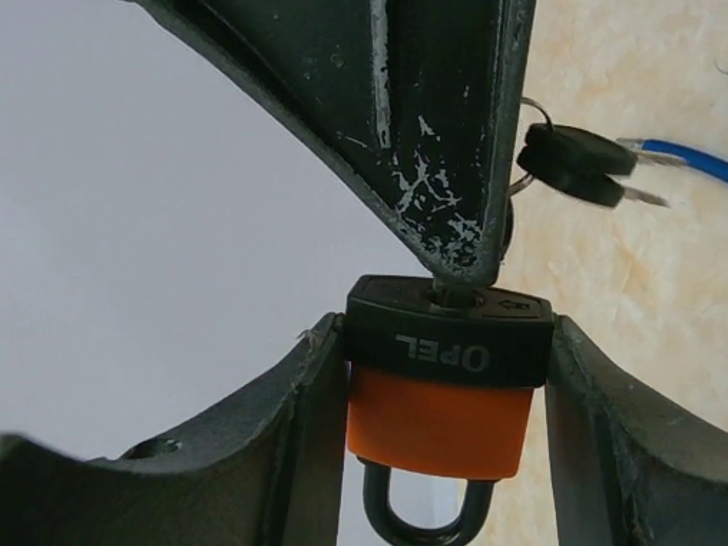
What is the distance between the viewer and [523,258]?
0.556m

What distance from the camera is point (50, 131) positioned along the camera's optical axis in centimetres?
57.0

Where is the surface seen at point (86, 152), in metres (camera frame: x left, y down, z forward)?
(0.241, -0.107, 0.577)

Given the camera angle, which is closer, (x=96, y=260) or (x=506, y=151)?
(x=506, y=151)

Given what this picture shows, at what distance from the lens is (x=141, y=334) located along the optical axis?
57.8 cm

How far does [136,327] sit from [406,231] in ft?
1.667

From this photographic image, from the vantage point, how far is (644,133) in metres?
0.426

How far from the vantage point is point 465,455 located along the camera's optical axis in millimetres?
136

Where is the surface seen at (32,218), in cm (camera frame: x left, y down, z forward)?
(27.5, -4.6, 55.9)

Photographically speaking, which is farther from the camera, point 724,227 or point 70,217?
point 70,217

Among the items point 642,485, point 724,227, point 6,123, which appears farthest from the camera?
point 6,123

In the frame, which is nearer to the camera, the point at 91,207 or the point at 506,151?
the point at 506,151

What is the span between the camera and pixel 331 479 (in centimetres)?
11.6

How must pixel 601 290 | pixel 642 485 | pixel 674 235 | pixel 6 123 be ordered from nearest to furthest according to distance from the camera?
pixel 642 485, pixel 674 235, pixel 601 290, pixel 6 123

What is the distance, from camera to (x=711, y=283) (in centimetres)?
36.6

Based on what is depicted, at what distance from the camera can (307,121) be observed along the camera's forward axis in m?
0.108

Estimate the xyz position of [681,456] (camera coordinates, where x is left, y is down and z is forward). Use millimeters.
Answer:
(-35, 20, 65)

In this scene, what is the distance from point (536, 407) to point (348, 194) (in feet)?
0.966

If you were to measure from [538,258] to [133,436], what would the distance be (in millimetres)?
383

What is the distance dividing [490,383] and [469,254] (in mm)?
31

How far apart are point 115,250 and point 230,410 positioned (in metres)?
0.524

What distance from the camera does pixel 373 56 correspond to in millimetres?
99

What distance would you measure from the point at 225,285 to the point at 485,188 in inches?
20.63
